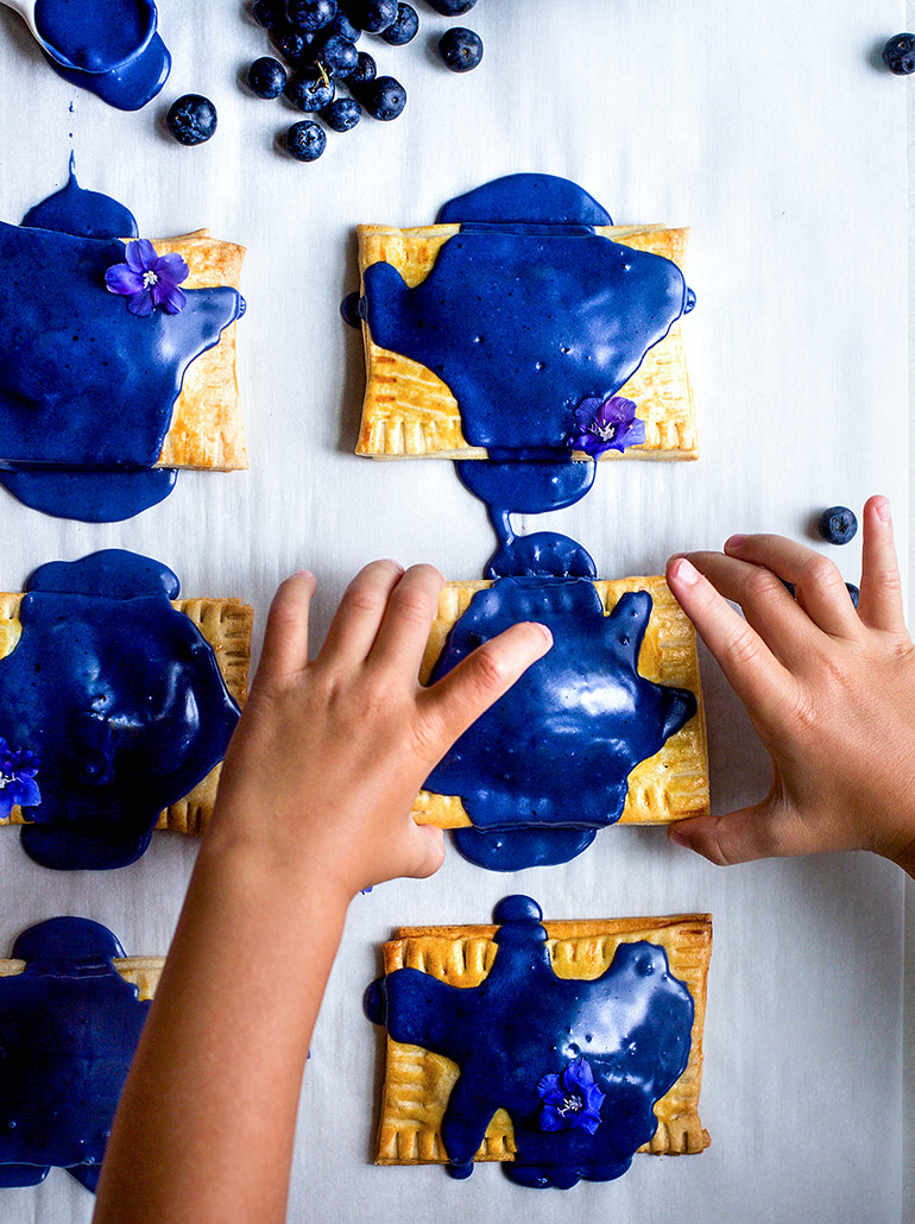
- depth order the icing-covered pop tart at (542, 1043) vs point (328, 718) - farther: the icing-covered pop tart at (542, 1043)
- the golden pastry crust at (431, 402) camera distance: 45.3 centimetres
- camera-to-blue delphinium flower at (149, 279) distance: 44.4 centimetres
